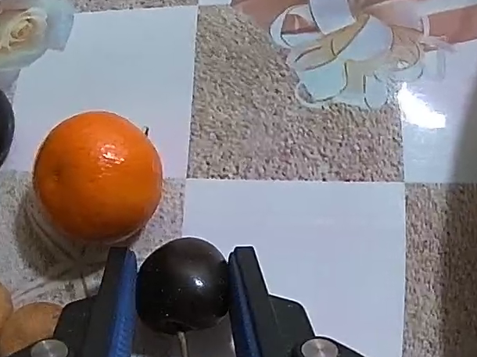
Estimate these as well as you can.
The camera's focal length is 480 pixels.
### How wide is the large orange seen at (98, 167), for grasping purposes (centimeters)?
3.5

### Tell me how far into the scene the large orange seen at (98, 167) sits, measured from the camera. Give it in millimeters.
120

